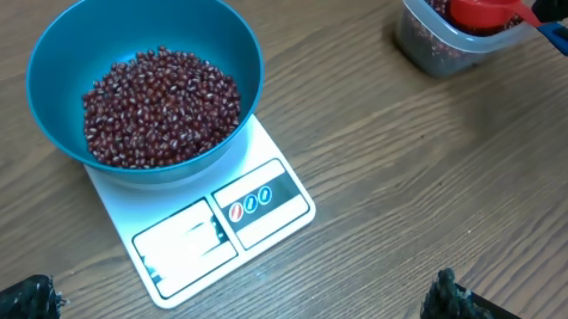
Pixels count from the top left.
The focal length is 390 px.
approach-axis distance from fingertips to the scale at pixel (221, 226): 7.5 inches
fingers to the bowl at pixel (60, 53) forward along the tool axis: 9.1 inches
required lateral move for the scale at pixel (221, 226): left
